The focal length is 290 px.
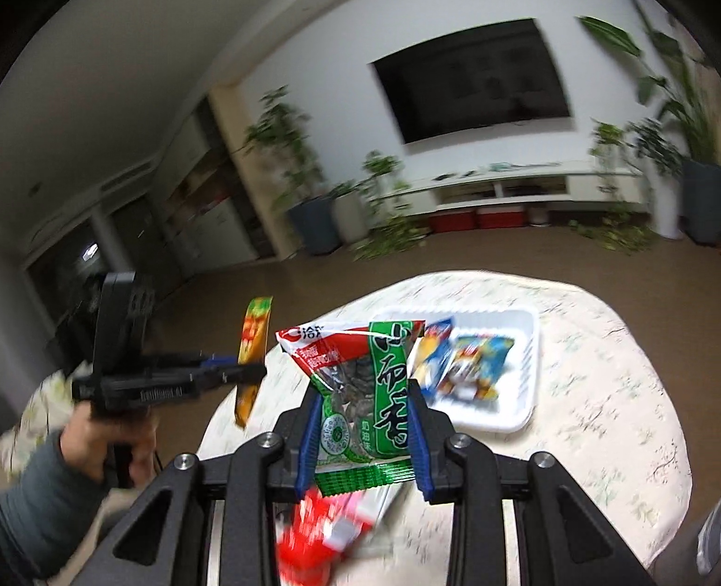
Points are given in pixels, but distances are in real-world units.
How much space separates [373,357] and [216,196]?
3892 mm

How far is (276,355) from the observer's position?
1.734ft

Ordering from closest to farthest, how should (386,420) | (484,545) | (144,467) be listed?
1. (484,545)
2. (386,420)
3. (144,467)

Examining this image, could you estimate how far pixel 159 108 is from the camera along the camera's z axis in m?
2.384

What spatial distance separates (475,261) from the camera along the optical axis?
1.583 meters

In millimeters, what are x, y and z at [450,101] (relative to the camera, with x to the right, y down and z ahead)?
(644, -1413, 1680)

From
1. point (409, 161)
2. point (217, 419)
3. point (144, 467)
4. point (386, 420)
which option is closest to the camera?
point (386, 420)

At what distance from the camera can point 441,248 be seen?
1.909 metres

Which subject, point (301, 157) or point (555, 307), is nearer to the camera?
point (555, 307)

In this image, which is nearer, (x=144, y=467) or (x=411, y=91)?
(x=144, y=467)

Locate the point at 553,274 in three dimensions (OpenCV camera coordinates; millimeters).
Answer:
(961, -109, 1199)

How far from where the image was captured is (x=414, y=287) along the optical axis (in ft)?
1.844

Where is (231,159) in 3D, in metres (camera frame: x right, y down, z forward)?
(-1.458, -1.544, 2.788)

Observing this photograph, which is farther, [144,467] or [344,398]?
[144,467]

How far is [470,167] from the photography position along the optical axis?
191.9 cm

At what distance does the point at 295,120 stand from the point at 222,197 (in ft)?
4.767

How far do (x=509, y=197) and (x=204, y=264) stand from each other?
4497 mm

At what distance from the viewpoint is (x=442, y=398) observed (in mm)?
284

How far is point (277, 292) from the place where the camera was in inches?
92.98

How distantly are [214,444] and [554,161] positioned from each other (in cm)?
229.4

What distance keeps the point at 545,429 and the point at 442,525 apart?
0.139 metres

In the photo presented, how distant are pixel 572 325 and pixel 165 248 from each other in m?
5.788

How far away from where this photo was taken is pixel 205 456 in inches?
13.21
